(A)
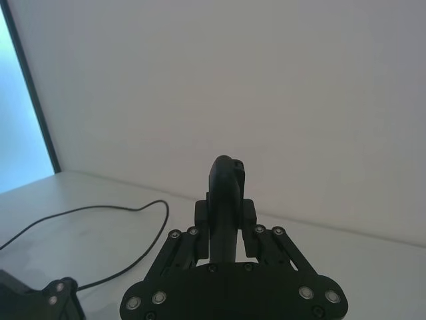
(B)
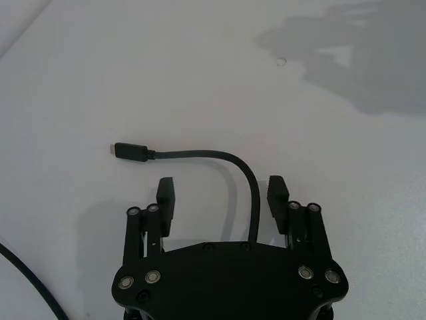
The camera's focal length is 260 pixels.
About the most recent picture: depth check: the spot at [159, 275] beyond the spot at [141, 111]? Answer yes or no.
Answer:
No
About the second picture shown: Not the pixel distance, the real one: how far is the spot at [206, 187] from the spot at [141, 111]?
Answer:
Somewhere around 9.4 cm.
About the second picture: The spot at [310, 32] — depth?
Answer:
Looks like 24.0 cm.
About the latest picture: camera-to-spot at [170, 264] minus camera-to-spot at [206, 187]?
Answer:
Around -11.1 cm, I think.
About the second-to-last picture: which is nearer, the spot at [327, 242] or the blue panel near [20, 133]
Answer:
The spot at [327, 242], by the look of it.
